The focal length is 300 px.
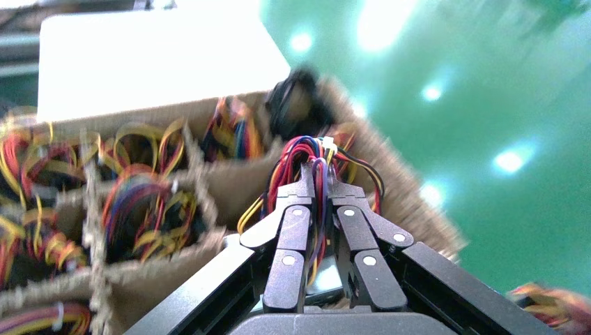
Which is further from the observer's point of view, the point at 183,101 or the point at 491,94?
the point at 491,94

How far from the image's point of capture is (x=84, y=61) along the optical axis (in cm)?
72.5

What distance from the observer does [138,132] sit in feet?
1.009

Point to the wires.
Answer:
(313,149)

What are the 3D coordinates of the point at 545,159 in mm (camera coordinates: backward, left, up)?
(-1741, -1434, 66)

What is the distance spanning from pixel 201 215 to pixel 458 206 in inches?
57.30

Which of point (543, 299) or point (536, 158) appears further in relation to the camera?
point (536, 158)

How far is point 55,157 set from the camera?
0.921 ft

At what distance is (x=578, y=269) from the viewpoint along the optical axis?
1335 mm

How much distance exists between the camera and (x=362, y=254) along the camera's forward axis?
9.0cm

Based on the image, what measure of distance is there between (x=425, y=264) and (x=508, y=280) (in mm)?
1515

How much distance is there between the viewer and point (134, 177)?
0.250 m

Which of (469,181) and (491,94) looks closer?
(469,181)

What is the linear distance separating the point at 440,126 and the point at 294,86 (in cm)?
165.4

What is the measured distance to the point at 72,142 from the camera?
0.959 ft

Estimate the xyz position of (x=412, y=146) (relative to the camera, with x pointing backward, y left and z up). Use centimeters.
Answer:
(-164.6, -62.2, 13.0)

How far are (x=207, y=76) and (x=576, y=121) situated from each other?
95.86 inches

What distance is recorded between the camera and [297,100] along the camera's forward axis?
1.212 feet
